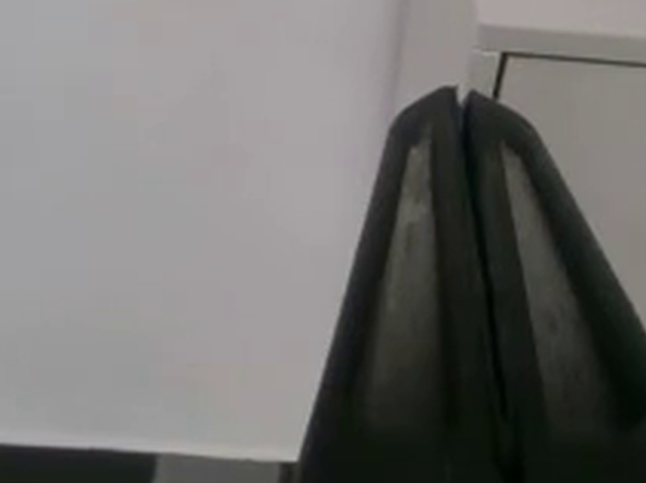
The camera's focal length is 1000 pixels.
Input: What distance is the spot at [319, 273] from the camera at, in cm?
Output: About 55.8 cm from the camera.
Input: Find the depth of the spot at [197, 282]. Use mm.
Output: Around 567 mm.
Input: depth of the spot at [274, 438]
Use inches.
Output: It's roughly 26.4 in from the lens.
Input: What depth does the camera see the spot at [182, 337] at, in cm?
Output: 60.0 cm or so.
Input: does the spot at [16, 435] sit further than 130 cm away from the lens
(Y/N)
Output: N.
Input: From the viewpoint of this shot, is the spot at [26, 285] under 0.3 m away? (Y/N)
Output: N.
